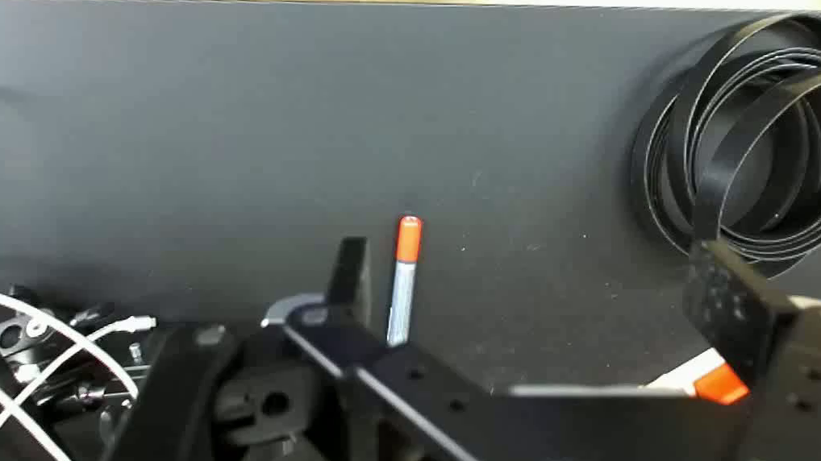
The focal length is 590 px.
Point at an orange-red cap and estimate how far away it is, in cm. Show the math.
Pixel: (408, 242)
Edge pixels: (406, 261), (411, 216)
Apparent span = √((411 − 406)² + (261 − 216)²) = 45 px
Real span ≈ 4.1 cm
Depth = focal length × real span ÷ apparent span = 590 × 4.1 ÷ 45 = 53.8 cm
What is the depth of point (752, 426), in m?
0.079
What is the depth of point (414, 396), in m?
0.087
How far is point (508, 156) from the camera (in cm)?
53.0
